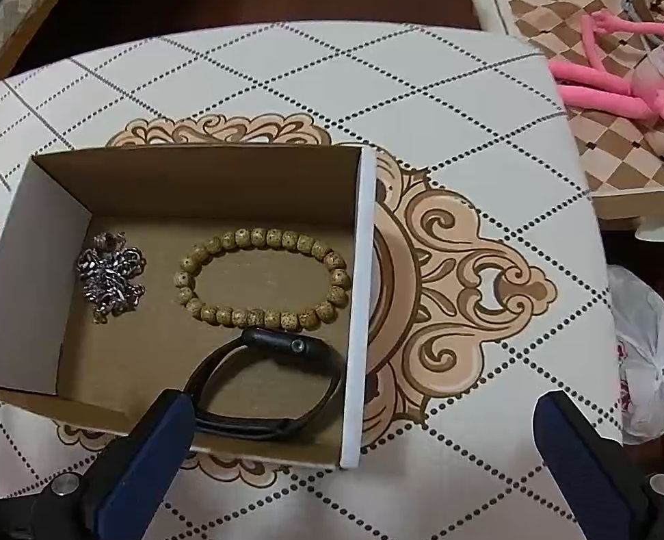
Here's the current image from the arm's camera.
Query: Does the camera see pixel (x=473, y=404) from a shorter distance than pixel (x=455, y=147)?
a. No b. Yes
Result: b
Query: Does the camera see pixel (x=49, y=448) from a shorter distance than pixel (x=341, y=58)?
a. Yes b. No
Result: a
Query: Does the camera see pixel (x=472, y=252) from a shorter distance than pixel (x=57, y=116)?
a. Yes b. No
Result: a
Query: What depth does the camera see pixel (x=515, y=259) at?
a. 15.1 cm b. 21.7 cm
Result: b
